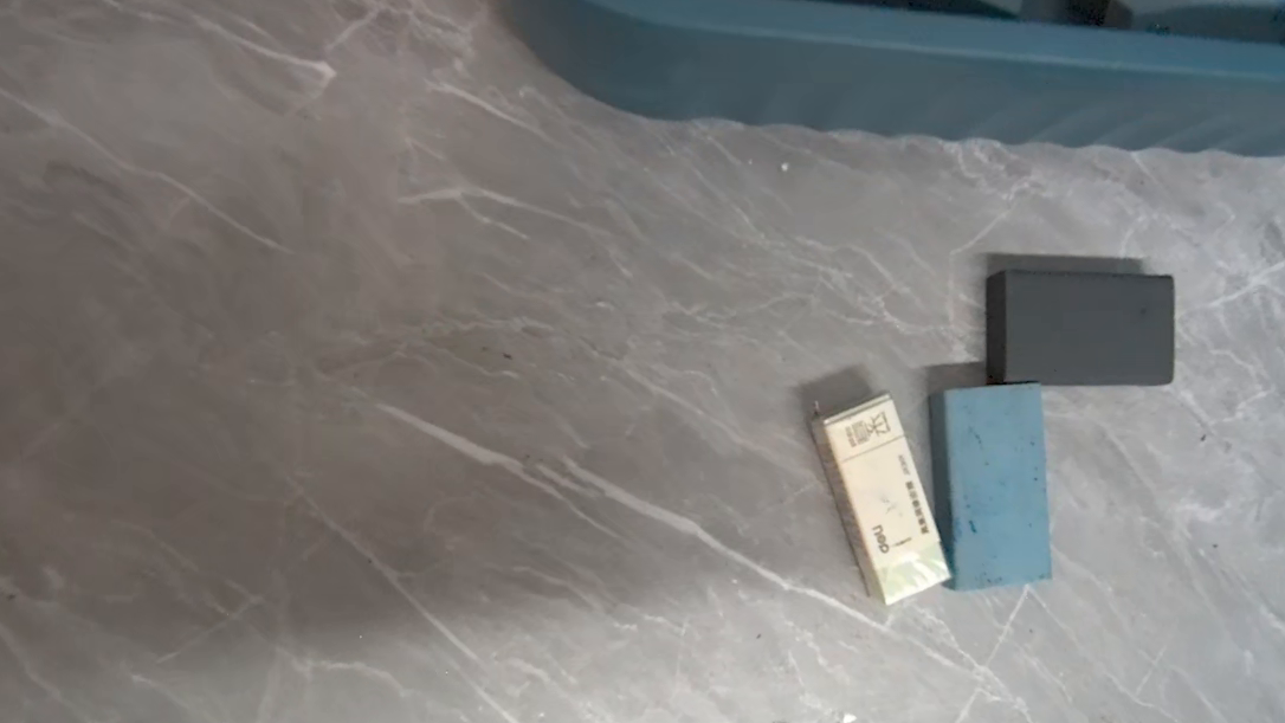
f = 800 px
the pale eraser located at [859, 438] width estimate (centimetres):
2.0
the black eraser located at [1079, 329] max extent (centimetres):
4.7
the pale eraser located at [859, 438] span (centimetres):
4.2
